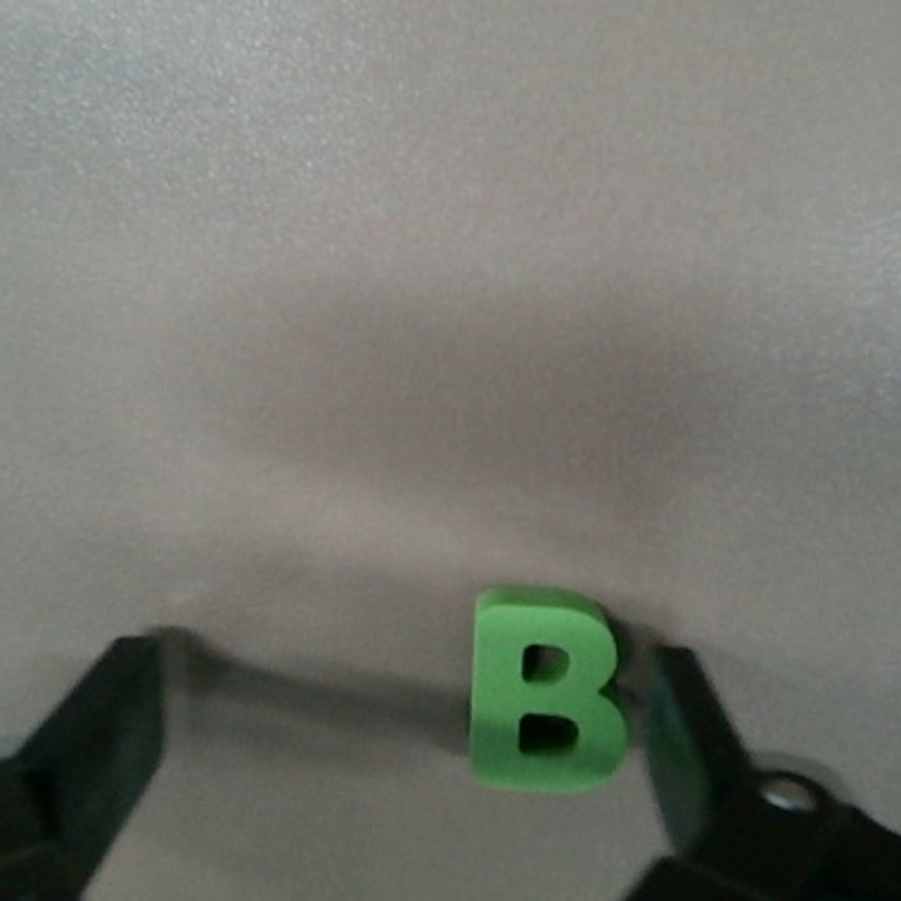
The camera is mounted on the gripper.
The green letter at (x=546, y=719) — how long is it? approx. 3.2 cm
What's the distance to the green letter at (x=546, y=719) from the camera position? approx. 15.0 cm
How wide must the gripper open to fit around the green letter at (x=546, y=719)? approx. 2.1 cm
